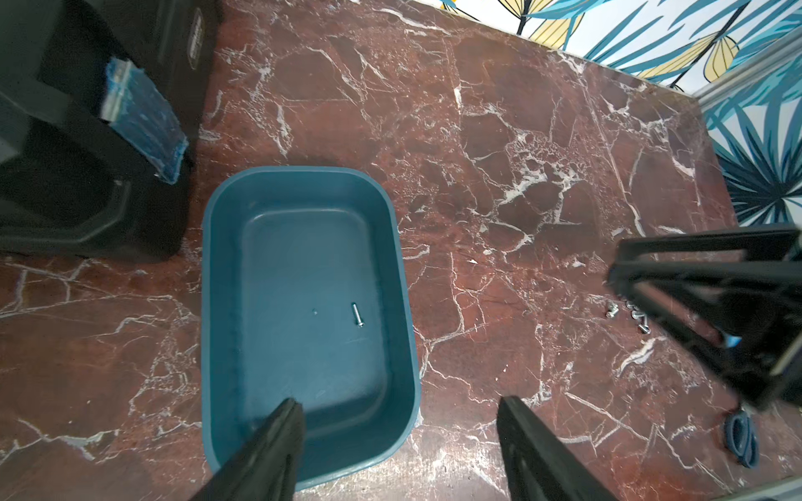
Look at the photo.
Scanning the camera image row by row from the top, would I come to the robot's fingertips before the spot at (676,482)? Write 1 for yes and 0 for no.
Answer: 1.
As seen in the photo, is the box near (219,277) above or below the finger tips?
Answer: In the photo, the box near (219,277) is above the finger tips.
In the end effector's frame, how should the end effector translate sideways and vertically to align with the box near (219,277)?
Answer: The in-plane displacement from the gripper axis to the box near (219,277) amounts to 15.4cm left and 4.0cm down.
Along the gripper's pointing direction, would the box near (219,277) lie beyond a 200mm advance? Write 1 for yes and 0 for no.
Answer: 0
